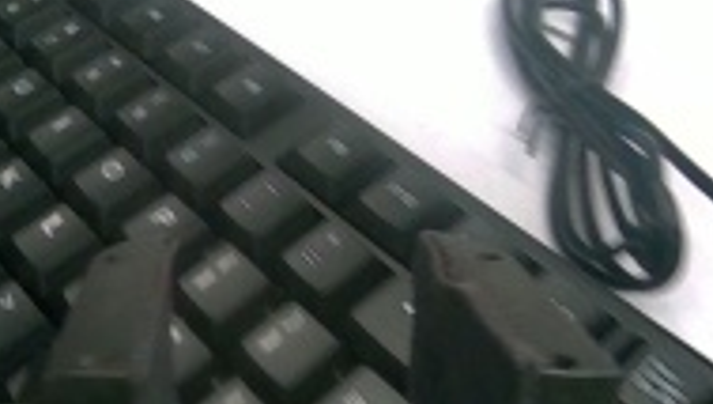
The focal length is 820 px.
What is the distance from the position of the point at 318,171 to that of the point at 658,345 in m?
0.073

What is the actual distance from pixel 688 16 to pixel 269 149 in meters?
0.140

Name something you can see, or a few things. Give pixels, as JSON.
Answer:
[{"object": "cable", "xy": [571, 122]}]

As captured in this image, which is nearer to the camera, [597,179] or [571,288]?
[571,288]

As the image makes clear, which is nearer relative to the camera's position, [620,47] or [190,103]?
[190,103]

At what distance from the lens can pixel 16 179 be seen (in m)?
0.172

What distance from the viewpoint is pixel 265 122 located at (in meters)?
0.190

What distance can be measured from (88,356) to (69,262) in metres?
0.091

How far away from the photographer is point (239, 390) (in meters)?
0.144

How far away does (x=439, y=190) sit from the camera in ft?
0.584

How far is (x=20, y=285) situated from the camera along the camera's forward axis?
16.2 centimetres

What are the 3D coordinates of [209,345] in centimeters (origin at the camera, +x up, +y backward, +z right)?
(-2.7, -15.2, -2.8)

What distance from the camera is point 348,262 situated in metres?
0.162

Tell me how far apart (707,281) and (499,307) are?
0.411ft

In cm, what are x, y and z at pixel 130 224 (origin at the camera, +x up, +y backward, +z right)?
(-0.5, -16.6, -4.7)

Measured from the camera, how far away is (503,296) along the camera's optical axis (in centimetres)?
8.8

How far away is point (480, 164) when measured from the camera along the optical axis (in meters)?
0.214

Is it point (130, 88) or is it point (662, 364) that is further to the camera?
point (130, 88)
